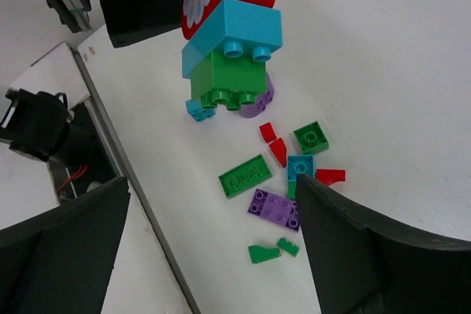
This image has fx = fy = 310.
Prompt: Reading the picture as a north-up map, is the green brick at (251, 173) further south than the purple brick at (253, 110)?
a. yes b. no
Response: a.

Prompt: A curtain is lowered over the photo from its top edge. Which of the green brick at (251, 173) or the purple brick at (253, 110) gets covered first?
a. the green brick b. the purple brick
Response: b.

